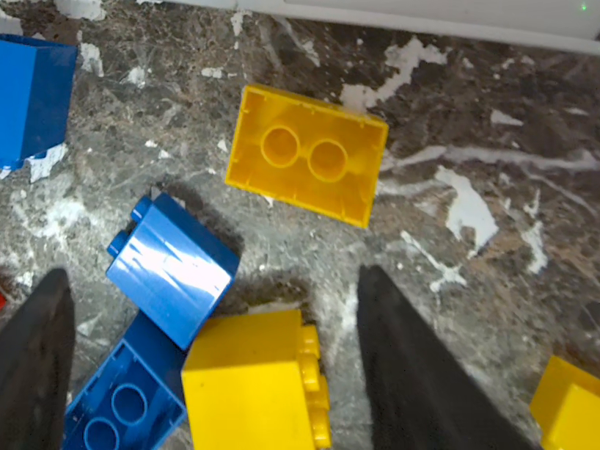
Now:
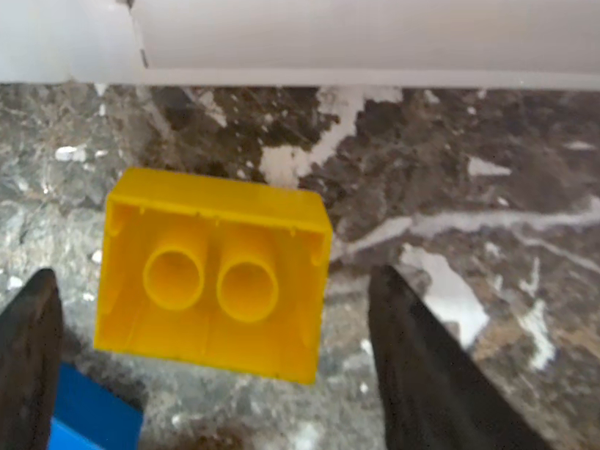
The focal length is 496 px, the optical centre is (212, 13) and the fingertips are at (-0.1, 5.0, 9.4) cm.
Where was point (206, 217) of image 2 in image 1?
[306, 108]
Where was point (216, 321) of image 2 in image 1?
[305, 177]
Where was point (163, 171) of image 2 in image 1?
[274, 88]
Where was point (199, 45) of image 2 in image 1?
out of view
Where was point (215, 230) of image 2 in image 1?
[310, 117]
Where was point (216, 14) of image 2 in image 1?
out of view
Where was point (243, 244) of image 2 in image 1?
[327, 129]
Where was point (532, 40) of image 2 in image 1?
[526, 8]
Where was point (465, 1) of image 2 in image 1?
out of view
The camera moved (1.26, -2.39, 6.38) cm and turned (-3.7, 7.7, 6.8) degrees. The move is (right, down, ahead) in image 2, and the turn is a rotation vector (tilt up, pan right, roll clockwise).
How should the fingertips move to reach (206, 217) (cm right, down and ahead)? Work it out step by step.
Same point in image 1: (306, 108)
Lens distortion: small
With the camera's turn undone = (306, 108) rotated by (3.7, -7.7, -6.8) degrees = (246, 66)
Parallax in y = 66 - 217 = -151 px
Pixels from centre = 66 - 13 = 53 px
Depth = (focal length · move down - pixels from centre · move ahead) / parallax = (496 · (-2.39) - 53 · 6.38) / (-151) = (-1185.44 - 338.14) / (-151) = -1523.58 / (-151) = 10.1 cm
Right of the camera ≈ -0.1 cm
Down from the camera ≈ 3.9 cm
Offset = (right, down, depth) - fingertips = (-0.1, 3.9, 10.1) - (-0.1, 5.0, 9.4) = (0.0, -1.1, 0.7) cm
Between the fingers? maybe
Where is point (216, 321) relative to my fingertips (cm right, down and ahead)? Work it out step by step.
Same point in image 1: (305, 177)
Lens distortion: small
With the camera's turn undone = (305, 177) rotated by (3.7, -7.7, -6.8) degrees = (252, 132)
Parallax in y = 132 - 321 = -189 px
Pixels from centre = 132 - 13 = 119 px
Depth = (focal length · move down - pixels from centre · move ahead) / parallax = (496 · (-2.39) - 119 · 6.38) / (-189) = (-1185.44 - 759.22) / (-189) = -1944.66 / (-189) = 10.3 cm
Right of the camera ≈ 0.1 cm
Down from the camera ≈ 6.0 cm
Offset = (right, down, depth) - fingertips = (0.1, 6.0, 10.3) - (-0.1, 5.0, 9.4) = (0.2, 1.0, 0.9) cm
Between the fingers? maybe
